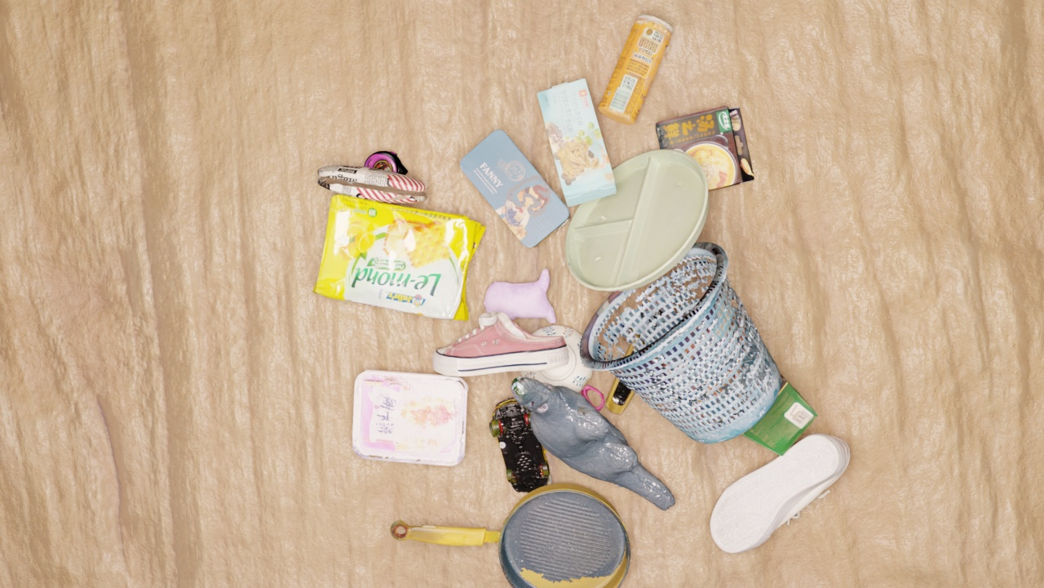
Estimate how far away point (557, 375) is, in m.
1.077
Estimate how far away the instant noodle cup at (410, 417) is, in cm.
114.6
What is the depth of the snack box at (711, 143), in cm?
108.8
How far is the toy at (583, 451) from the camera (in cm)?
107.1
